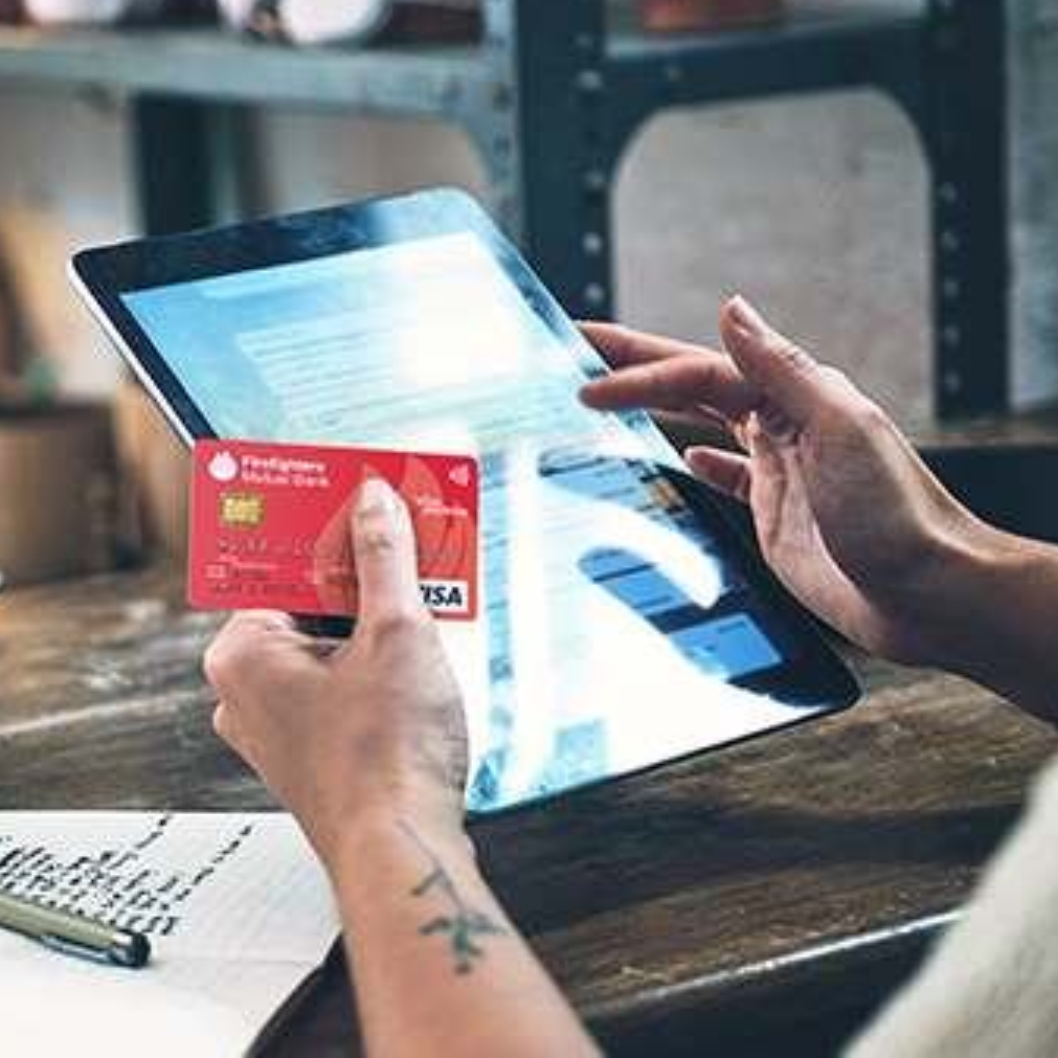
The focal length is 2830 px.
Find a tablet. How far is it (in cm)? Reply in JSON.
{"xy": [554, 478], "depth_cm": 95.8}
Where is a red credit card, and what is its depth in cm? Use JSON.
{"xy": [309, 525], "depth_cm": 86.0}
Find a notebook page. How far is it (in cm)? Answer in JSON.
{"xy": [39, 861], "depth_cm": 89.1}
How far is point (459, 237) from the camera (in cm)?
98.4
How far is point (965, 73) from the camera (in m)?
1.466
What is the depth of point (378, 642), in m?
0.827
